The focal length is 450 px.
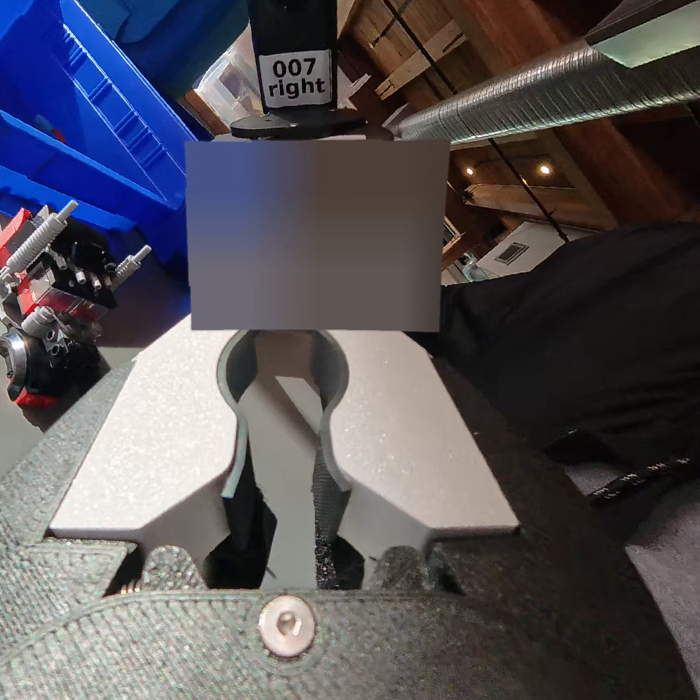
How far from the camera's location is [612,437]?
0.299 meters

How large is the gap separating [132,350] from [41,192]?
127mm

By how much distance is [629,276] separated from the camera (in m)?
0.377

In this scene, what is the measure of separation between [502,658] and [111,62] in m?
0.503

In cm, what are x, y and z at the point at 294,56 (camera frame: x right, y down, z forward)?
(-3.1, -15.9, 23.2)

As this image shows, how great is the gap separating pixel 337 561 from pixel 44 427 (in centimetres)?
15.4

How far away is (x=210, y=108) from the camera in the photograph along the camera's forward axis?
154.0 cm

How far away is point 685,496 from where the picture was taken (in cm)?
27.8

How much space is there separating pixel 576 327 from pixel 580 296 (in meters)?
0.030

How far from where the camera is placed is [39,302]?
163mm

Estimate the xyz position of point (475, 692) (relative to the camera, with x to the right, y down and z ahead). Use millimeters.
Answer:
(12, 34, 50)

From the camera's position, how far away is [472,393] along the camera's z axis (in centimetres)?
9.2

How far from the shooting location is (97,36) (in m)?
0.381

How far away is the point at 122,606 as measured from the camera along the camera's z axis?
0.051 meters

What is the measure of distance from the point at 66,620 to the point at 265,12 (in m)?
0.259

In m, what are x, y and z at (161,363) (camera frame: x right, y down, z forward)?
(-0.039, 0.003, 0.090)

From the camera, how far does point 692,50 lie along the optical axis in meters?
1.970
